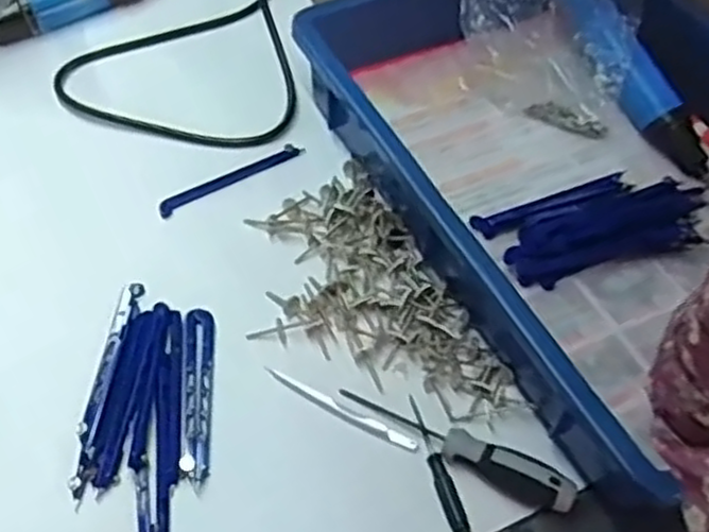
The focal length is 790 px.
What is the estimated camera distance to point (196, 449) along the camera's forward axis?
0.483 metres

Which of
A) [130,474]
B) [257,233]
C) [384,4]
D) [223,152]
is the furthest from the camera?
[384,4]

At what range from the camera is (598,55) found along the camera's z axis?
658mm

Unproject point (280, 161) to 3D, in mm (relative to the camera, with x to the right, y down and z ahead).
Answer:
(-61, -85, 640)

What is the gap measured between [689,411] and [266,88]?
476mm

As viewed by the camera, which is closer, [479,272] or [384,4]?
[479,272]

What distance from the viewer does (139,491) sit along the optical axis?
46.0cm

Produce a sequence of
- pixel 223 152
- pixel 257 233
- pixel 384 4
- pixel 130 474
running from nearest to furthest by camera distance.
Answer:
pixel 130 474 < pixel 257 233 < pixel 223 152 < pixel 384 4

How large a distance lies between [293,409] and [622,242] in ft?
0.832

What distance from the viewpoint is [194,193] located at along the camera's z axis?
0.618 m

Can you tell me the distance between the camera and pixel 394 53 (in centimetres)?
72.1

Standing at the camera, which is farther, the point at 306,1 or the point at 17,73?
the point at 306,1

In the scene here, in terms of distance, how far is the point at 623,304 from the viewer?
1.839 ft

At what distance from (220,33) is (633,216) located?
0.390 metres

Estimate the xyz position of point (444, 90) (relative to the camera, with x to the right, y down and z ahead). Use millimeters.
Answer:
(74, -149, 688)

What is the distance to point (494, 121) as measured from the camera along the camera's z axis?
26.46 inches

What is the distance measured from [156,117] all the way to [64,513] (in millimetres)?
352

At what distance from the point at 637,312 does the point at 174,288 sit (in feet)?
1.042

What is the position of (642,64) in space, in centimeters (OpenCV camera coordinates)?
(22.2, -15.7, 65.4)

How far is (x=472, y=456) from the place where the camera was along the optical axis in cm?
48.3

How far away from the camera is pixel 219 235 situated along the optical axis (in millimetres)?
588

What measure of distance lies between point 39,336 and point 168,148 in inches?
7.81

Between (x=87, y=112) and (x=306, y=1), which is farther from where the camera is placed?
(x=306, y=1)
